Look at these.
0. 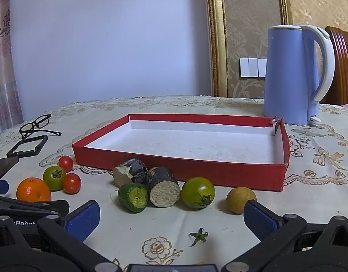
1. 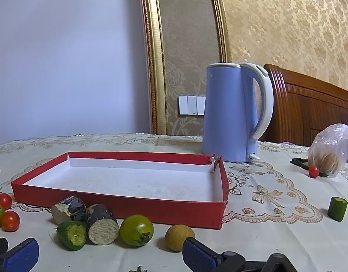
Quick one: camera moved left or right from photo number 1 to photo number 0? left
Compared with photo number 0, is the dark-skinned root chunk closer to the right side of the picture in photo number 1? no
